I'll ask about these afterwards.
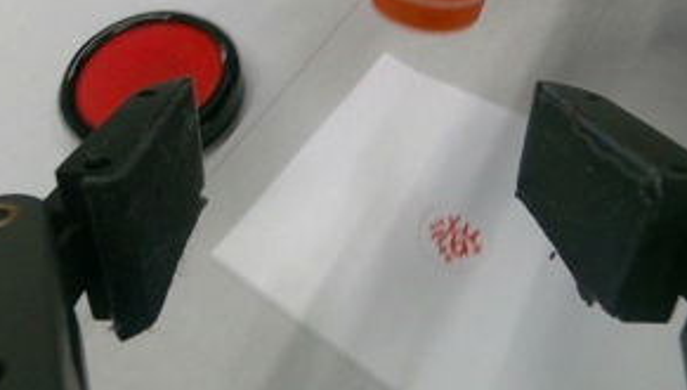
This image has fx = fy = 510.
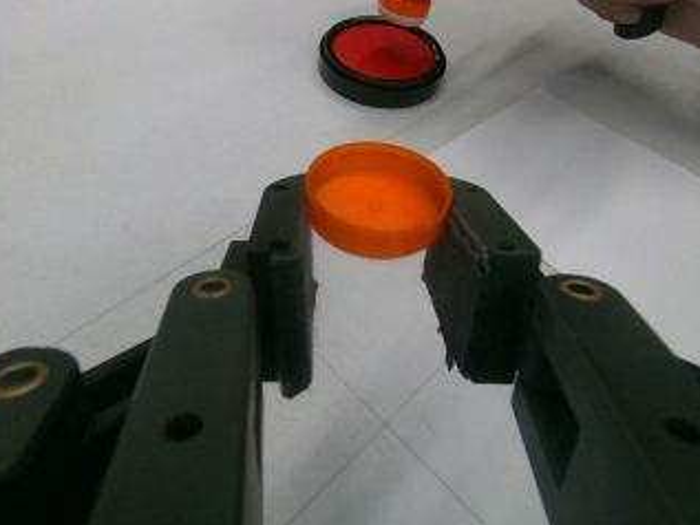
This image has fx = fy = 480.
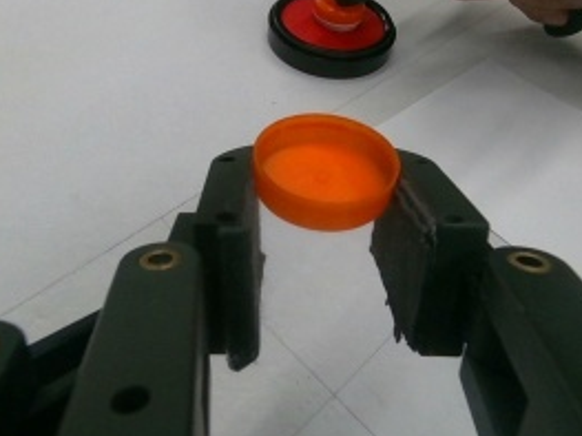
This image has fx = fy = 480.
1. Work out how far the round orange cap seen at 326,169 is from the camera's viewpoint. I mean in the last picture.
~111mm
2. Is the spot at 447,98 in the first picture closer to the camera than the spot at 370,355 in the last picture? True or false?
false
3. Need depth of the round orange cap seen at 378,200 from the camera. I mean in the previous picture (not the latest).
~111mm
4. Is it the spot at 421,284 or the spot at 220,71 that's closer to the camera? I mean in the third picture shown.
the spot at 421,284
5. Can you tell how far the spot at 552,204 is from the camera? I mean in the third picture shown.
~213mm
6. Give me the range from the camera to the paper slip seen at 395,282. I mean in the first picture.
~162mm
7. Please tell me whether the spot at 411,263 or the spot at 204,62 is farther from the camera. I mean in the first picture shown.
the spot at 204,62
